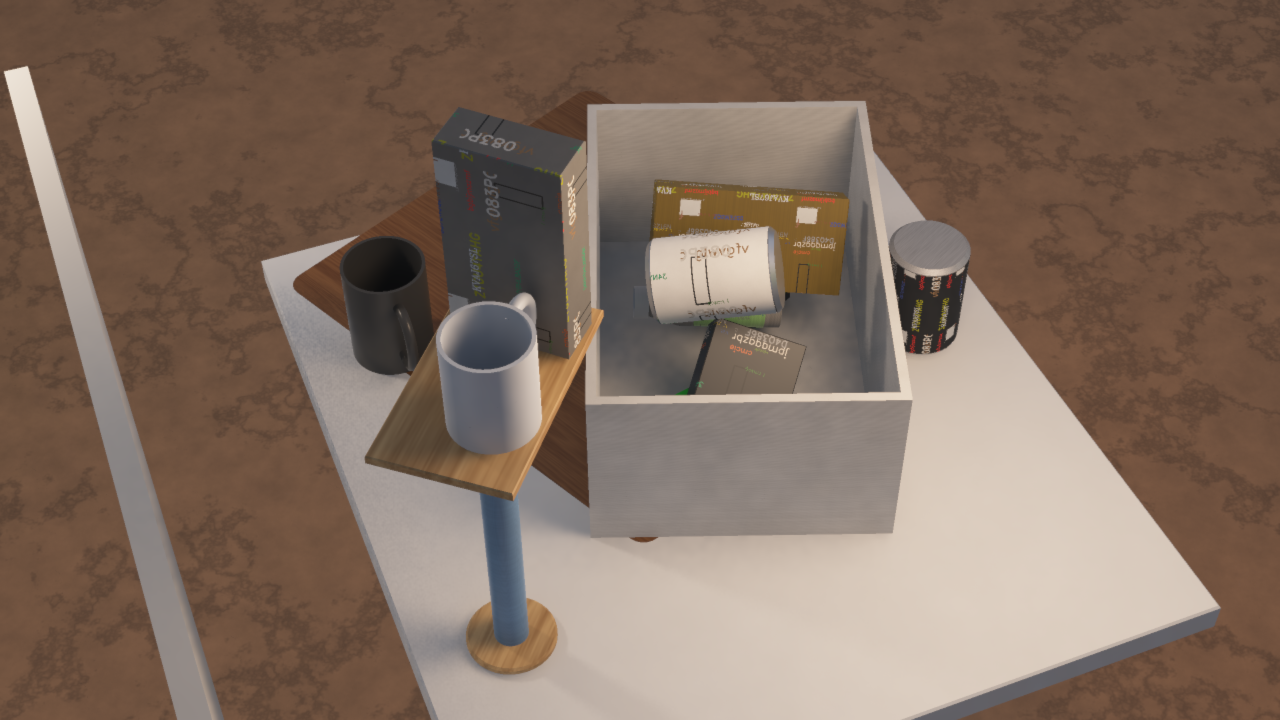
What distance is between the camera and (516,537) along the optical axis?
4.649ft

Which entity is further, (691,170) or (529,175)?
(691,170)

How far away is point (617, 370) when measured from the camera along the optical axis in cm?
173.0

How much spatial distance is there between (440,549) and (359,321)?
23.7 cm

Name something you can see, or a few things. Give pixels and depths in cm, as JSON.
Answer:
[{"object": "can", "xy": [929, 283], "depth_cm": 167.4}]

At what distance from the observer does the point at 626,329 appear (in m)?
1.767

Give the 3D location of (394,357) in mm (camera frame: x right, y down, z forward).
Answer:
(-227, -2, 1715)

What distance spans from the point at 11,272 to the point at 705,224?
1814mm

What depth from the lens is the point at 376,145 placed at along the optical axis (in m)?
3.322

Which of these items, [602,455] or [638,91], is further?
[638,91]

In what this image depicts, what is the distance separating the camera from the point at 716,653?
1.514 meters

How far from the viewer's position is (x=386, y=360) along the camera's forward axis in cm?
171.7

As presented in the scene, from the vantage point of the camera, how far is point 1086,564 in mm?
1575

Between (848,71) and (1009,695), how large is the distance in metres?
2.120

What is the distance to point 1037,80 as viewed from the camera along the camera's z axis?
344.3cm

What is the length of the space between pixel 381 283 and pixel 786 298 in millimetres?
387

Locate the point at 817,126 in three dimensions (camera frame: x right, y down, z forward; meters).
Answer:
(0.167, -0.220, 1.750)

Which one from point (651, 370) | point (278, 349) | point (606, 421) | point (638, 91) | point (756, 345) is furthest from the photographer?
point (638, 91)
